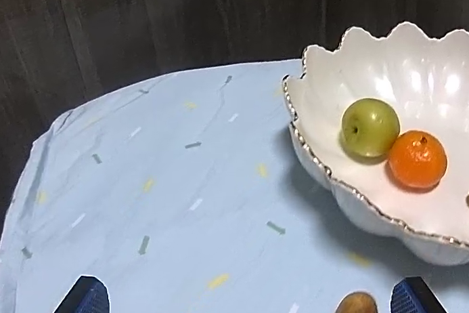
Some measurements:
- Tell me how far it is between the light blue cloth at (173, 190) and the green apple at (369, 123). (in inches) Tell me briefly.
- About 6.5 inches, straight-line.
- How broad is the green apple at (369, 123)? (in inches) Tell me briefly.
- roughly 1.9 inches
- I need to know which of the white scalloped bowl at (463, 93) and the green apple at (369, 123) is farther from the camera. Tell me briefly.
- The white scalloped bowl, I'd say.
